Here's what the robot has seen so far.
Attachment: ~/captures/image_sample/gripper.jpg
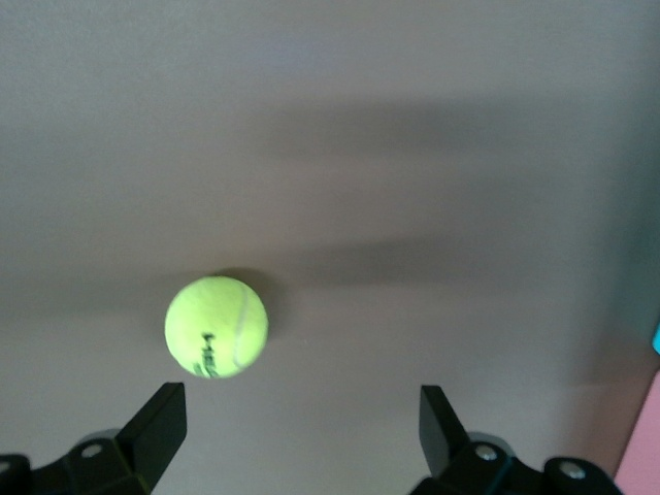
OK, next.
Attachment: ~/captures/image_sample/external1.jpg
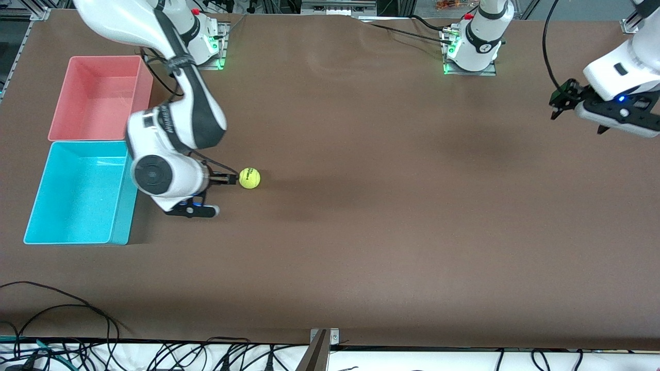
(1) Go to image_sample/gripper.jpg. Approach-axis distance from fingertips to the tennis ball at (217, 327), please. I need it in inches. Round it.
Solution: 3 inches
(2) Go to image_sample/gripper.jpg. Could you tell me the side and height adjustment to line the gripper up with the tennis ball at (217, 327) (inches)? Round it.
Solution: 2 inches to the left, 0 inches up
